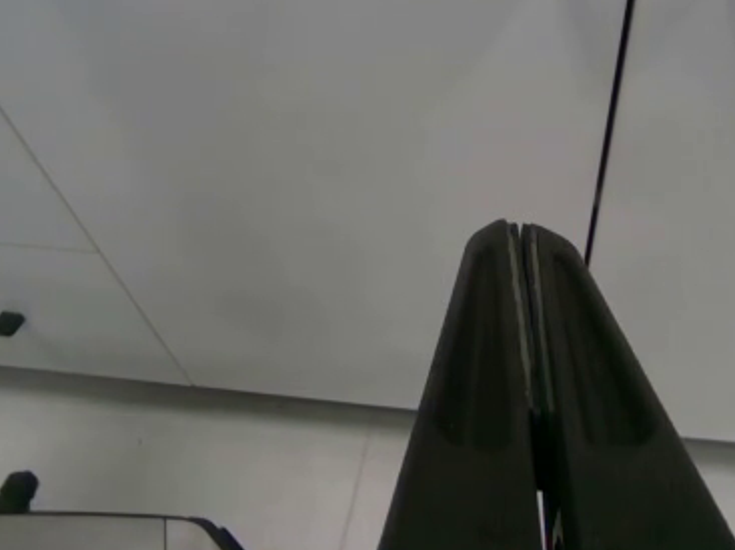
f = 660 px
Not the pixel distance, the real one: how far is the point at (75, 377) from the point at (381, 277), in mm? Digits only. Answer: 490
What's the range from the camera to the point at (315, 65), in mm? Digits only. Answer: 358
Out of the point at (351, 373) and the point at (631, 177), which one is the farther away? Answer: point at (351, 373)
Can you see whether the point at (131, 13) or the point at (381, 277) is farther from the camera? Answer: point at (381, 277)
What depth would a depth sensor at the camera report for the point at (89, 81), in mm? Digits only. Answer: 404
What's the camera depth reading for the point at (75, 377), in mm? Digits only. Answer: 821
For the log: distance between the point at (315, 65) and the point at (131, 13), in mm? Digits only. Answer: 97
